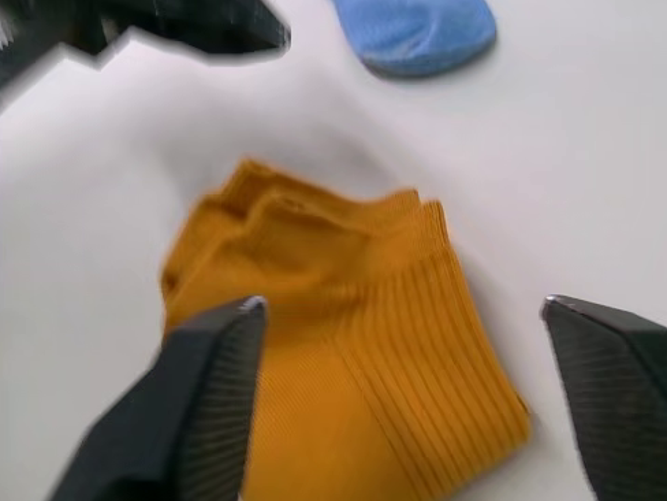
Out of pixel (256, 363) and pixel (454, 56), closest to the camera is pixel (256, 363).
